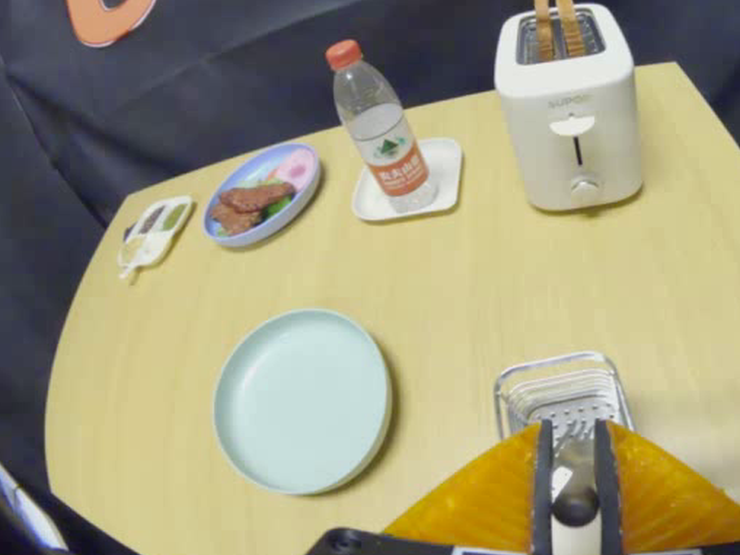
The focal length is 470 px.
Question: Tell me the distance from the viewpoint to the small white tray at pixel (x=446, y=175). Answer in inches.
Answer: 21.9 in

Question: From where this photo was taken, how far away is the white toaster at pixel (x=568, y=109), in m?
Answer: 0.330 m

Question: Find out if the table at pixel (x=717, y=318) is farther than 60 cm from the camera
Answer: no

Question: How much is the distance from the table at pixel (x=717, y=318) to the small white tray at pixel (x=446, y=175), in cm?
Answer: 36.5 cm

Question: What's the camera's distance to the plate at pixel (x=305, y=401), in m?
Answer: 0.437 m

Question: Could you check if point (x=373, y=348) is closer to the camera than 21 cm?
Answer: no

